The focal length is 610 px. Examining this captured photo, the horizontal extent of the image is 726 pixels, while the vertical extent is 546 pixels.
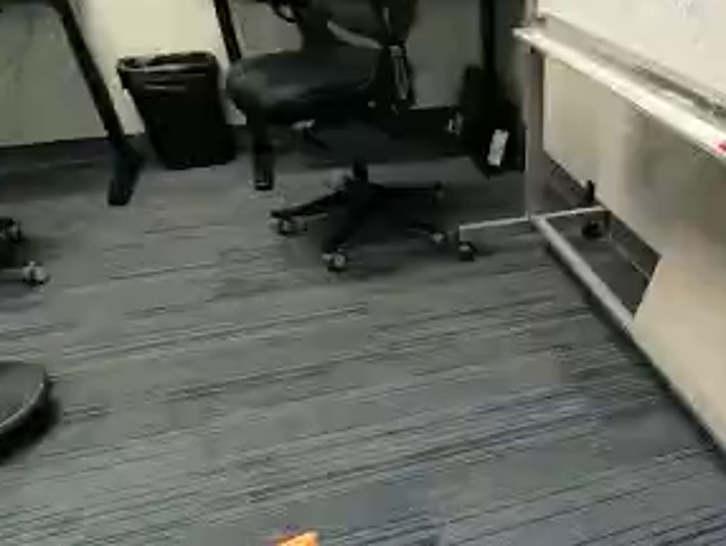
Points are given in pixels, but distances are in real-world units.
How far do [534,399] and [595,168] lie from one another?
1.078m

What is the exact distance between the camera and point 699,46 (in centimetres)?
103.8

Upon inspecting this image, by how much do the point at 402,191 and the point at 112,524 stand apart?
1656 mm

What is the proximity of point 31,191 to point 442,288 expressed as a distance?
1.947 metres

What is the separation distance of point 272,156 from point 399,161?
0.587 metres

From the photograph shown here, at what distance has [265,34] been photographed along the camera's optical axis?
10.239 ft

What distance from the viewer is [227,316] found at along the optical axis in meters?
1.964

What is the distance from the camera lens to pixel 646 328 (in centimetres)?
149.9

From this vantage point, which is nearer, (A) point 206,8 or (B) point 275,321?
(B) point 275,321

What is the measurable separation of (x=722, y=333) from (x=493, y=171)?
169.7 centimetres

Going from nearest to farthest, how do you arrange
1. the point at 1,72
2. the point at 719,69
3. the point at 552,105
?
the point at 719,69, the point at 552,105, the point at 1,72

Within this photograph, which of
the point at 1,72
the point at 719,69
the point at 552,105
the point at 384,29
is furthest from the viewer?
the point at 1,72

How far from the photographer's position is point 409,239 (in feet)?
7.460

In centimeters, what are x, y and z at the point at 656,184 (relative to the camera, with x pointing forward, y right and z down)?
(170.6, 84.5, -27.8)

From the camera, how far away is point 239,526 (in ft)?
4.027

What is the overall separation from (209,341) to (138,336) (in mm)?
210

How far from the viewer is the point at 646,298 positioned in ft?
4.984

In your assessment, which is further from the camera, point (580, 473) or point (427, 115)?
point (427, 115)

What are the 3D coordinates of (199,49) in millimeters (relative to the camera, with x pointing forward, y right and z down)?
(3188, -657, -932)

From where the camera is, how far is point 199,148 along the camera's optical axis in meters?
3.162

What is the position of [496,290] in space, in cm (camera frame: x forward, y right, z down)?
(189.1, 41.0, 4.7)

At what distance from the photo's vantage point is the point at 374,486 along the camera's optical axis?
1258 millimetres

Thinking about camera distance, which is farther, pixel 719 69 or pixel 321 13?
pixel 321 13
